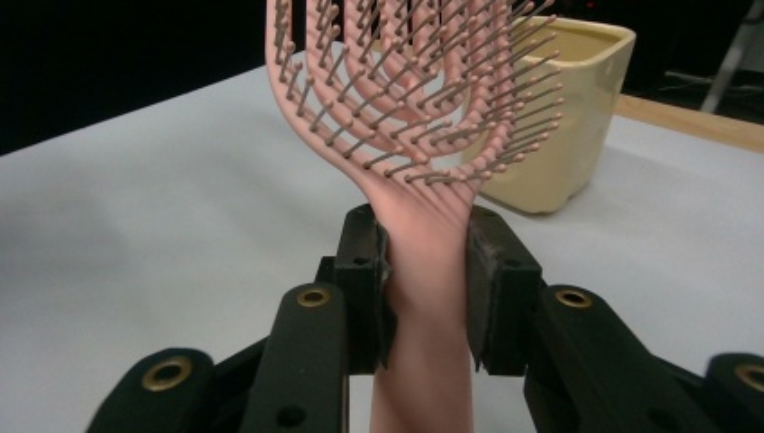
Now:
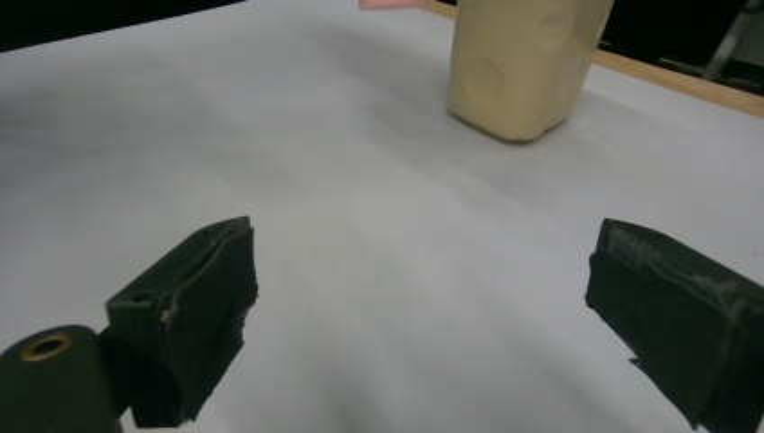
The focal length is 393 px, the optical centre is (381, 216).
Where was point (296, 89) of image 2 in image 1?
[306, 167]
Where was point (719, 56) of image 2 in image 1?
[727, 67]
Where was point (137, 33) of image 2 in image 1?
[148, 115]
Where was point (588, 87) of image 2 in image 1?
[605, 140]
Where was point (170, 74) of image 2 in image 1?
[181, 160]
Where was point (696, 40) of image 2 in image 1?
[700, 53]
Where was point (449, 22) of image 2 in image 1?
hidden
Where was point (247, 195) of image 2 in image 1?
[264, 299]
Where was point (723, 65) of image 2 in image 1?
[732, 75]
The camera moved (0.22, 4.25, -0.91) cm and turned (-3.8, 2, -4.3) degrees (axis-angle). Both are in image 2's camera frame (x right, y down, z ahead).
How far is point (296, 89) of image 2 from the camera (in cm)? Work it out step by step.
Match in image 1: (306, 167)
Lens distortion: small
Without the rotation = (306, 167) rotated by (3.8, -2, 4.3) degrees = (296, 134)
Disparity in y = 134 − 89 = 45 px
Pixels from centre = 134 − 216 = -82 px
Depth = (focal length × move down − pixels from centre × move ahead) ÷ disparity = (393 × 4.25 − (-82) × (-0.91)) ÷ 45 = (1670.25 − 74.62) ÷ 45 = 1595.63 ÷ 45 = 35.5 cm
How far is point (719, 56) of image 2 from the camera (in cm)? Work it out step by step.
Match in image 1: (727, 67)
Lens distortion: small
Without the rotation = (727, 67) rotated by (3.8, -2, 4.3) degrees = (723, 68)
Disparity in y = 68 − 56 = 12 px
Pixels from centre = 68 − 216 = -148 px
Depth = (focal length × move down − pixels from centre × move ahead) ÷ disparity = (393 × 4.25 − (-148) × (-0.91)) ÷ 12 = (1670.25 − 134.68) ÷ 12 = 1535.57 ÷ 12 = 128.0 cm
